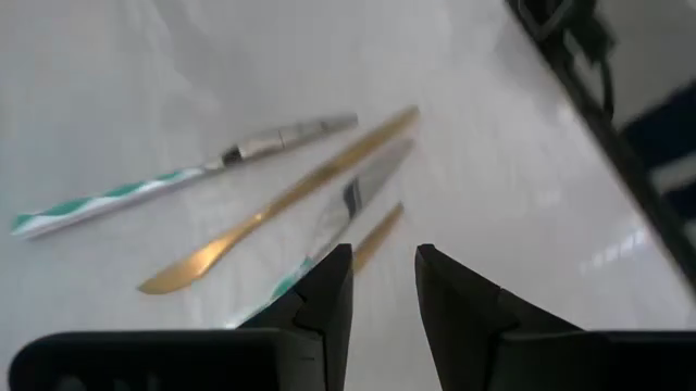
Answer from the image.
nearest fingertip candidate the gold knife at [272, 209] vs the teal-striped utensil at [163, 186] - The gold knife
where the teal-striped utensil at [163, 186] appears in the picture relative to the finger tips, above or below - Above
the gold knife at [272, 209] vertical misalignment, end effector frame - Down 2.9 cm
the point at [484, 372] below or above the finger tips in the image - Below
